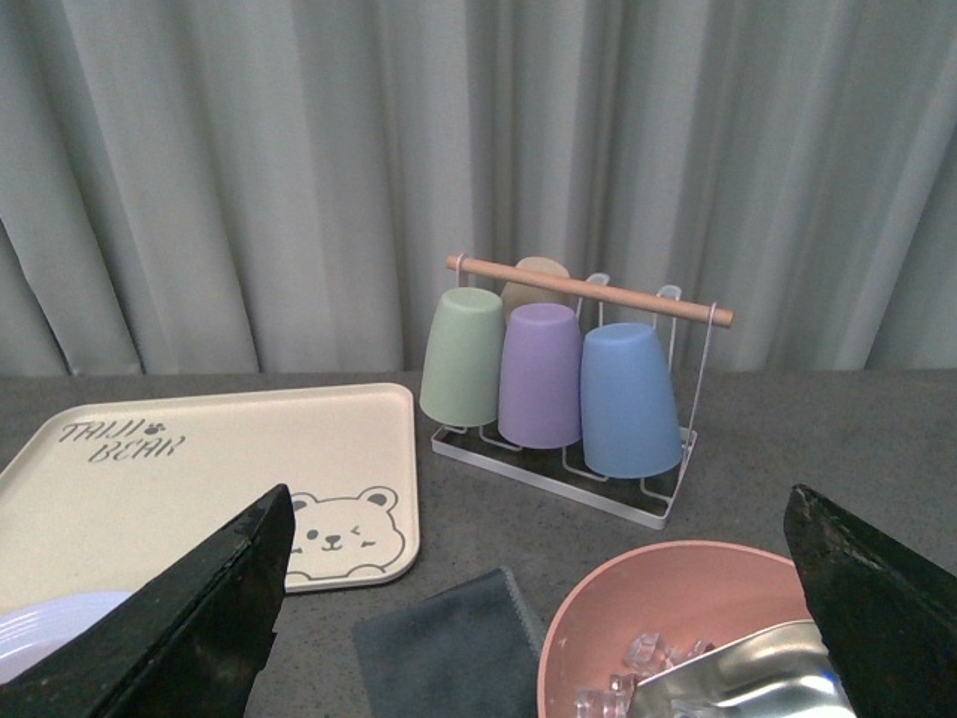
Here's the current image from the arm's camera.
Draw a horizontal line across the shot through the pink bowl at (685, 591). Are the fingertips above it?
Yes.
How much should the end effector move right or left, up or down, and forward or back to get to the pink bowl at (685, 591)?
0.114 m to the right, then 0.223 m down, then 0.163 m forward.
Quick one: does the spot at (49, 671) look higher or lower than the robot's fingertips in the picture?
Lower.
